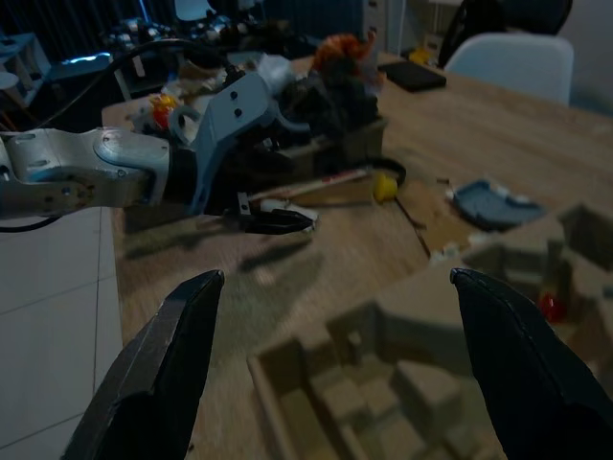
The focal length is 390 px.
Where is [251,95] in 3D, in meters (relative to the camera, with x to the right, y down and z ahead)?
(-0.039, -0.092, 0.284)

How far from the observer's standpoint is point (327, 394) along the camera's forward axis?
214mm

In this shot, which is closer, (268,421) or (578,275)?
(268,421)

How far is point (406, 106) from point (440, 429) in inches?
22.34

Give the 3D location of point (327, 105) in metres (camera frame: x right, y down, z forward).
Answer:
(0.027, -0.133, 0.449)

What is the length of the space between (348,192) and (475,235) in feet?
0.492

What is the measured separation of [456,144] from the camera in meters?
0.537

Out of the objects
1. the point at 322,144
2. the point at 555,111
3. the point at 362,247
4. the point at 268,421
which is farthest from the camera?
the point at 555,111

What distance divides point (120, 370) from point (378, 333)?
0.657ft

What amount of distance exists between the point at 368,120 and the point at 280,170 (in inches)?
6.10

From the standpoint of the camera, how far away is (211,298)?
0.319 feet

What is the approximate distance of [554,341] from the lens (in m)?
0.075

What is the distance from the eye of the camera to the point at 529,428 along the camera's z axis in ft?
0.239

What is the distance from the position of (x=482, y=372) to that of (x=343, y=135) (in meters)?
0.382

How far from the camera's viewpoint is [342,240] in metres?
0.386

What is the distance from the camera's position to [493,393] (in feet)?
0.283

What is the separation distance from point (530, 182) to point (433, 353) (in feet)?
0.985

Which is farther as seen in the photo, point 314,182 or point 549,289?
point 314,182

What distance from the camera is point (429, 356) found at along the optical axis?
23.4cm

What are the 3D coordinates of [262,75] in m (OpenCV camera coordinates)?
(-0.049, -0.172, 0.457)

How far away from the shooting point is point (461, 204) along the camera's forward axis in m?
0.388

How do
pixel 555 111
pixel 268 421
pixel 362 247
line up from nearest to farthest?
pixel 268 421 < pixel 362 247 < pixel 555 111

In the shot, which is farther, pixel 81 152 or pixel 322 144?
pixel 322 144
